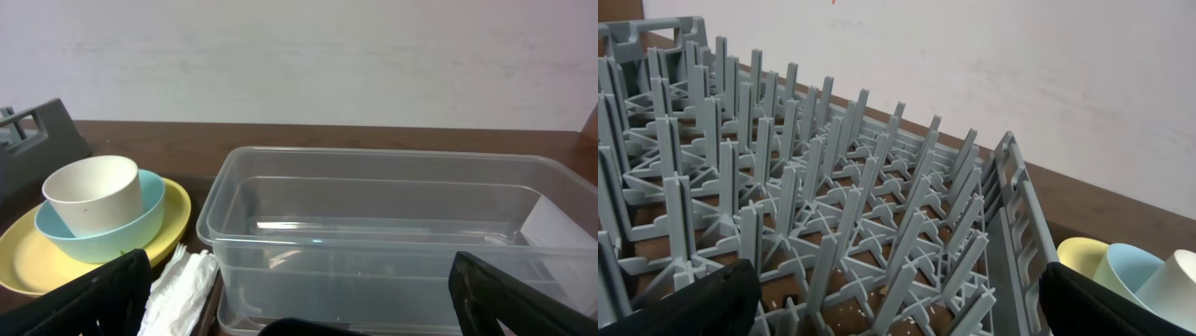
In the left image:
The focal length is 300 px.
the cup at x=91, y=190 left-right relation to gripper = left
gripper approach distance the cup at x=91, y=190 (centimeters) = 21.0
